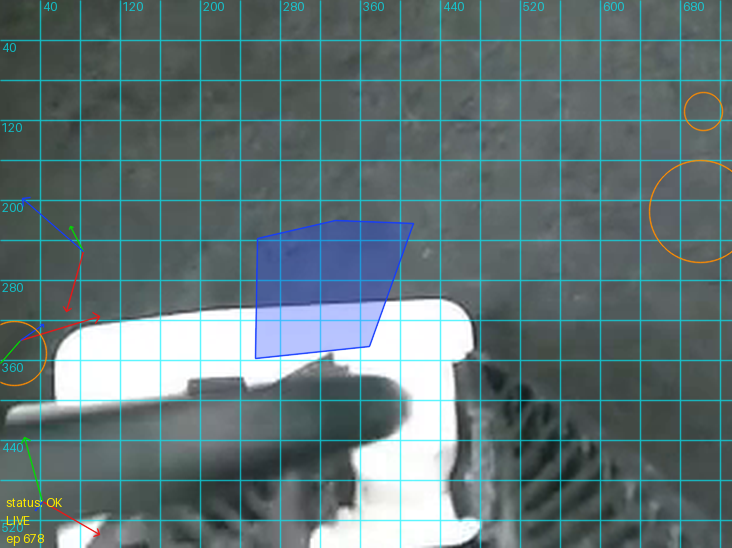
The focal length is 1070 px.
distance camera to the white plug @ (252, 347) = 135 millimetres.
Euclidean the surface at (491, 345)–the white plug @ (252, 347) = 30 millimetres.
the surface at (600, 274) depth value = 136 millimetres.
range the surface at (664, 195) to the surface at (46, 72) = 79 millimetres.
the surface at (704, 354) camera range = 136 millimetres.
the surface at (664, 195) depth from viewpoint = 135 millimetres.
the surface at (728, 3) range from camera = 133 millimetres.
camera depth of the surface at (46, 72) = 138 millimetres.
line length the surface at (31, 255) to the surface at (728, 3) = 93 millimetres.
